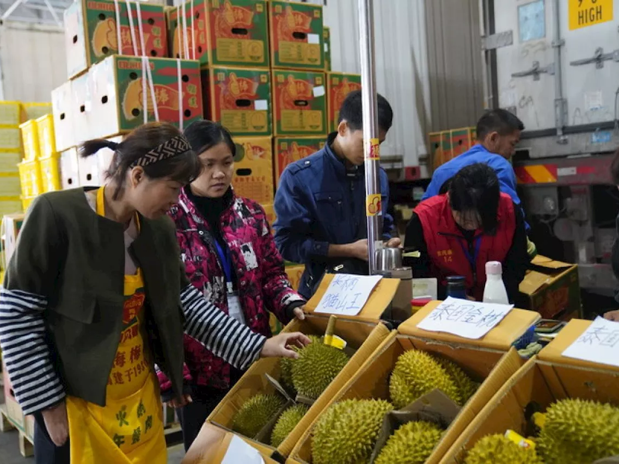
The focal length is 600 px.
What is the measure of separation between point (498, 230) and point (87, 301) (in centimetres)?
159

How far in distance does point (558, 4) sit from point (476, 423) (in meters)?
3.54

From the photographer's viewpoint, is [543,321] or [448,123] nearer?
[543,321]

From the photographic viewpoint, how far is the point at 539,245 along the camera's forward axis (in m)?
4.21

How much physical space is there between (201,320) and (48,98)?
6.41 m

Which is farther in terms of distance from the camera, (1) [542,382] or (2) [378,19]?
(2) [378,19]

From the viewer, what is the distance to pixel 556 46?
391cm

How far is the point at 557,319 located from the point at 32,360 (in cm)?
288

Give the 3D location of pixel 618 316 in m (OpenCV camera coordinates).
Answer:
(0.94, 0.26, 1.86)

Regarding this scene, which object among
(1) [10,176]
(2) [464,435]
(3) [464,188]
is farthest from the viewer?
(1) [10,176]

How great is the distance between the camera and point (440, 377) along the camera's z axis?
49.0 inches

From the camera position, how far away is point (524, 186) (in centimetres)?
428

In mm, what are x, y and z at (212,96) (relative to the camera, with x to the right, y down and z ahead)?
(-565, -789, 3497)

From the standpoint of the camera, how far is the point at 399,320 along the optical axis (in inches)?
65.0

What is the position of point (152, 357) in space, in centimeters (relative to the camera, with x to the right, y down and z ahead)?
(-42, 33, 161)

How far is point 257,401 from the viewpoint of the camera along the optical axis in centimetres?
147

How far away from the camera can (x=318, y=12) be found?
3.87 metres

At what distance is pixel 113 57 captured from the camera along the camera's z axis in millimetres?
3210

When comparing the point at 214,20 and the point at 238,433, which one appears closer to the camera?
the point at 238,433

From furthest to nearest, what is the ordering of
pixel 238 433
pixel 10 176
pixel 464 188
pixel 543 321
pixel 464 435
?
1. pixel 10 176
2. pixel 464 188
3. pixel 543 321
4. pixel 238 433
5. pixel 464 435

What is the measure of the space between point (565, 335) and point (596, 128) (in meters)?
3.03

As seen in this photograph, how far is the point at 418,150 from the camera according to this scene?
5733 mm

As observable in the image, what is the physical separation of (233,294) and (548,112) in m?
3.01
